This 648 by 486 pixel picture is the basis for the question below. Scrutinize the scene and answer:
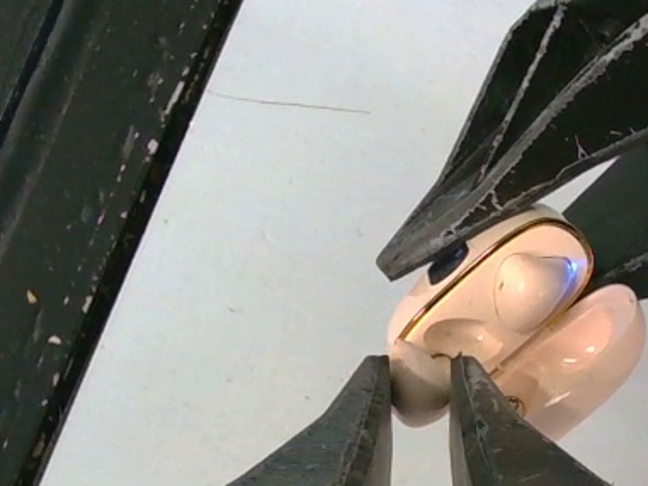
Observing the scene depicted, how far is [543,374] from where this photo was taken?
15.0cm

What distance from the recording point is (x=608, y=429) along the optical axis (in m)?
0.389

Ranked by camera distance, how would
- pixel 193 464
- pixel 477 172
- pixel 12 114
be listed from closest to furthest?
pixel 477 172 < pixel 12 114 < pixel 193 464

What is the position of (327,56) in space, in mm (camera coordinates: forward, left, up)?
(352, -3, 87)

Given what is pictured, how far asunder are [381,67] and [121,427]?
20.9 centimetres

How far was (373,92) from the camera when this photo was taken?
357 millimetres

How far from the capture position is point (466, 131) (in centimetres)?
19.2

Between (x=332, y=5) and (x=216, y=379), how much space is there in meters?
0.184

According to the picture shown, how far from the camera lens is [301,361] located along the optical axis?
0.359 meters

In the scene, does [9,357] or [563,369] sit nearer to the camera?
[563,369]

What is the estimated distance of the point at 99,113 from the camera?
33.7cm

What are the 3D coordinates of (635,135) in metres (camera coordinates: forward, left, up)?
(0.138, -0.061, 0.021)

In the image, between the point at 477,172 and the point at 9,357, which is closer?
the point at 477,172

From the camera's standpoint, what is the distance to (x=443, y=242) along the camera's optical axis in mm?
174

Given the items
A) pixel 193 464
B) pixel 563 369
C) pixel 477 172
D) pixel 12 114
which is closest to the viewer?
pixel 563 369

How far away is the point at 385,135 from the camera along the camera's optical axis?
1.178 ft

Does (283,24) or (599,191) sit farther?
(283,24)

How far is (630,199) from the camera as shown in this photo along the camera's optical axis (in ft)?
0.577

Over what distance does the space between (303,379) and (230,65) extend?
0.152 meters

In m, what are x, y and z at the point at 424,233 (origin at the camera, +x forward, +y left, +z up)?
(0.181, -0.025, 0.002)

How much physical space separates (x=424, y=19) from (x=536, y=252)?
0.231m

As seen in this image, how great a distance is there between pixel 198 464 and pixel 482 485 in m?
0.296

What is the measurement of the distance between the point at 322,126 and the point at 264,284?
8.0 centimetres
